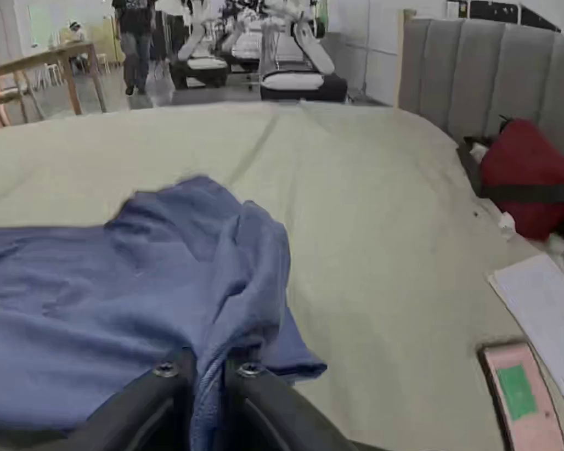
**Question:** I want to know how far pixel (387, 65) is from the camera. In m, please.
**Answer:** 2.71 m

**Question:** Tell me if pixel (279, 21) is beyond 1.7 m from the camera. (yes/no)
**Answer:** Yes

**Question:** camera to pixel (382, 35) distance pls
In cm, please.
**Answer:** 263 cm

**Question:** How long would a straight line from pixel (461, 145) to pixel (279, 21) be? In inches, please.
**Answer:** 137 in

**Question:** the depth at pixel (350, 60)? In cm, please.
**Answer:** 321 cm

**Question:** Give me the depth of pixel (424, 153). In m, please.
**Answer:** 0.68 m

